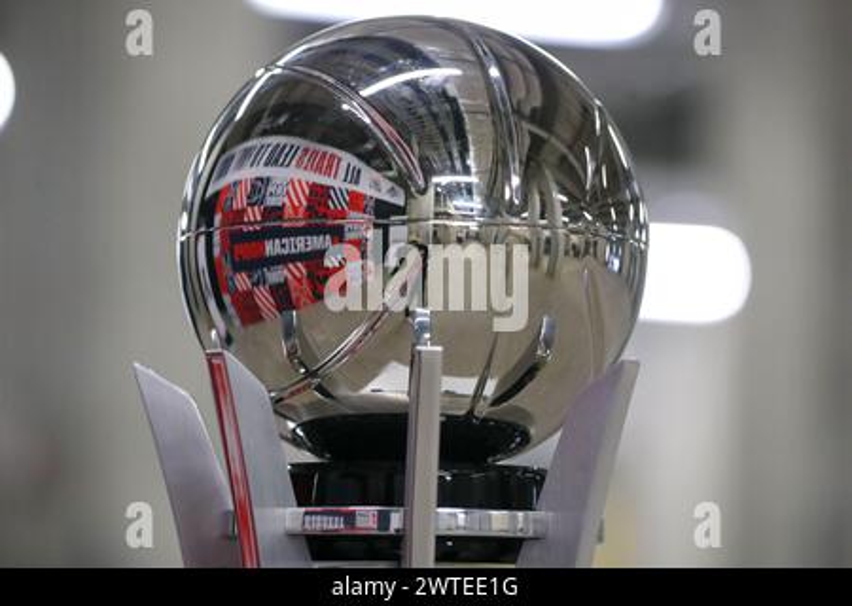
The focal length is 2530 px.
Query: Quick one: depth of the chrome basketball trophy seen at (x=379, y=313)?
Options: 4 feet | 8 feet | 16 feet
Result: 4 feet
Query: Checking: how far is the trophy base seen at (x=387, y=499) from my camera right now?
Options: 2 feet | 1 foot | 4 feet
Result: 4 feet
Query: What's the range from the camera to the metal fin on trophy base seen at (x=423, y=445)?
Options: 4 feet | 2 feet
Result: 4 feet
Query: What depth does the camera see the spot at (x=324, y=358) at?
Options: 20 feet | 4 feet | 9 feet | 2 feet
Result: 4 feet
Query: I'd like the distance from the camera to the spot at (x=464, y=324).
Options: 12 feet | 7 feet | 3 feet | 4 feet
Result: 4 feet
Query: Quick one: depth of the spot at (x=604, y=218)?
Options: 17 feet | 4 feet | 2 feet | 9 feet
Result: 4 feet
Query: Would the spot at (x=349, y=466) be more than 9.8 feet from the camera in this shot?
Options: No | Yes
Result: No
